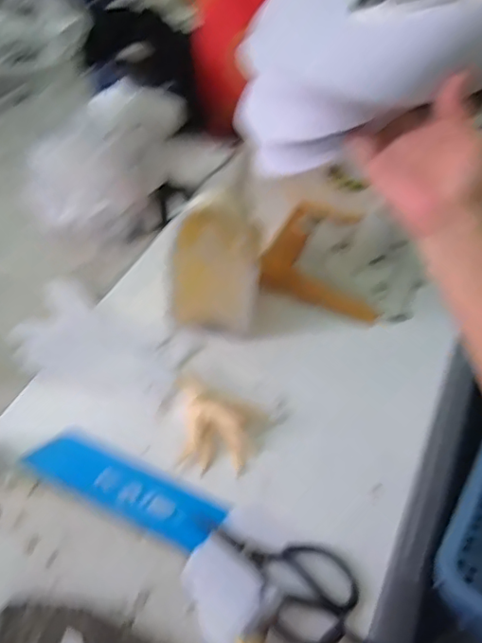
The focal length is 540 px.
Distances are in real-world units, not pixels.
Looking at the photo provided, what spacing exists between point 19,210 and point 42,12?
1.041m

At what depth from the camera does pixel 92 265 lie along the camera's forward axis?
0.889 meters

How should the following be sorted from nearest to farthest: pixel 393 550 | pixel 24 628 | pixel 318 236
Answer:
1. pixel 24 628
2. pixel 393 550
3. pixel 318 236

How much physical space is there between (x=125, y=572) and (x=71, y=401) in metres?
0.219

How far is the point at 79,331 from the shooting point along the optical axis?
0.722m

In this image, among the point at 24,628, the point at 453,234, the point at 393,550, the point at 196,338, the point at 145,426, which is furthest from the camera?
the point at 196,338

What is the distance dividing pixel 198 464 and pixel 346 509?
0.173 metres

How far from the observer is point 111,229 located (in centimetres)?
87.8

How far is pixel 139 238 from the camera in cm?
90.2

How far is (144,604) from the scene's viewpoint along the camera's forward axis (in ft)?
1.711

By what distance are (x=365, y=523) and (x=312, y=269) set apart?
39.3 cm

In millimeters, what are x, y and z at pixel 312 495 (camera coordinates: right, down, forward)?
(80, 198, 606)

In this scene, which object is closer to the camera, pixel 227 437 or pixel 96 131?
pixel 227 437

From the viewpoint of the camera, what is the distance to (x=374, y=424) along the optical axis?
0.650 m

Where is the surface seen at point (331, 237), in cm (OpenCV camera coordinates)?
(14.1, -13.0, 86.3)

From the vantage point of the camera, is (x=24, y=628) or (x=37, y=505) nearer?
(x=24, y=628)

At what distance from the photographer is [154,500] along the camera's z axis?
0.593 m

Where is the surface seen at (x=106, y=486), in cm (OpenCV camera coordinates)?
(-15.2, 18.7, 60.2)

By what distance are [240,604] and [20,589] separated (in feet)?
0.724

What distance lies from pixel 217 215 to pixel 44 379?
29.6 centimetres

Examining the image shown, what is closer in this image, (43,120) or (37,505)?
(37,505)

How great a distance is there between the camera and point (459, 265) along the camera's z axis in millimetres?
351

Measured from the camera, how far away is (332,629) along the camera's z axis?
51.6 cm
